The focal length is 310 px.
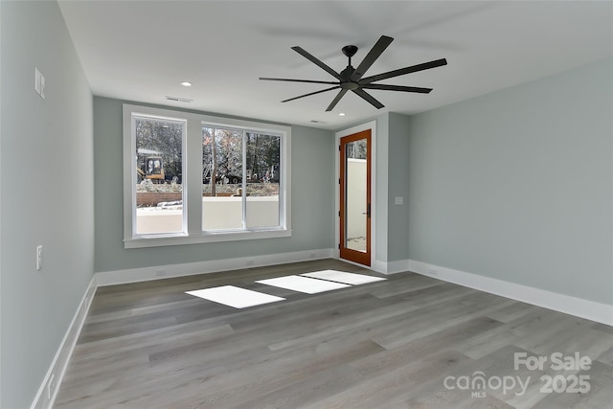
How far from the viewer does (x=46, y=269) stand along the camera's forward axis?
194cm

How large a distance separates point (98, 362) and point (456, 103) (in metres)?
5.20

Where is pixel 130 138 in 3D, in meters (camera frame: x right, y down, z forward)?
(-2.58, -0.97, 4.55)

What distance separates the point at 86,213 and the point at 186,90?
6.34 ft

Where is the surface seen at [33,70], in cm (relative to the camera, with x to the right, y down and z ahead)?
(-154, -75, 174)

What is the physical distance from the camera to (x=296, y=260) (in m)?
6.04

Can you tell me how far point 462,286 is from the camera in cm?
444

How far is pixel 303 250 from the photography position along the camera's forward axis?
6156 mm

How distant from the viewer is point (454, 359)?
246cm

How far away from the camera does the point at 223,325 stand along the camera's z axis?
3111 mm

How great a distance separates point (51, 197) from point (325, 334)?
241 cm

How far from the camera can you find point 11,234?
1401 mm

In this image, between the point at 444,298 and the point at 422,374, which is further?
the point at 444,298

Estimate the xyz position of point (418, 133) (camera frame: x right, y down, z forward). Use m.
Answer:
(1.89, -1.20, 5.23)

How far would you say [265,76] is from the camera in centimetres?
360

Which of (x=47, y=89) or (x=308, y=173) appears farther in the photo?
(x=308, y=173)

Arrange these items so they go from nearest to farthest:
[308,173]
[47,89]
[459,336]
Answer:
1. [47,89]
2. [459,336]
3. [308,173]

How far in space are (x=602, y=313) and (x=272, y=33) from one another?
14.0 feet

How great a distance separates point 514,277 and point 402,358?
2399 mm

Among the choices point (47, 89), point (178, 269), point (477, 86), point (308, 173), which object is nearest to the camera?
point (47, 89)

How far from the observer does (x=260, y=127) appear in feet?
18.4

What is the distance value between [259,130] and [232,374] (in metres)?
4.32

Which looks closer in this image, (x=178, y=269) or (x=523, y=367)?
(x=523, y=367)
